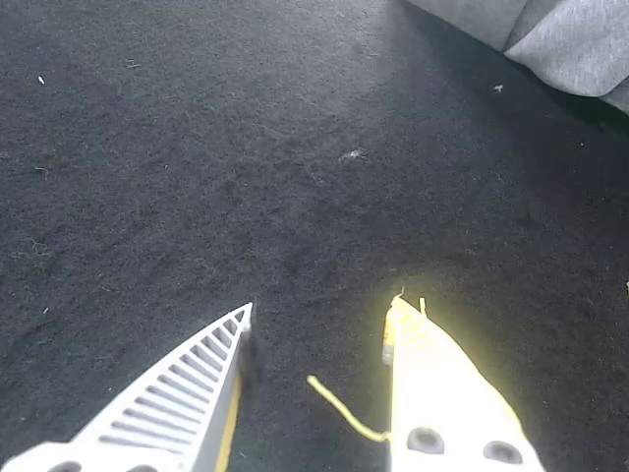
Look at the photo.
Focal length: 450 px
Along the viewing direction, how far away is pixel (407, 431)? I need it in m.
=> 0.080 m
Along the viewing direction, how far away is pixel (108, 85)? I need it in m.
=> 0.282 m
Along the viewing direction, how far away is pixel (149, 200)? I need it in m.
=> 0.236 m
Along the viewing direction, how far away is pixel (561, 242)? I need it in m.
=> 0.274 m
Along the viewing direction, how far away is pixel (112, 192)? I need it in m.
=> 0.235 m
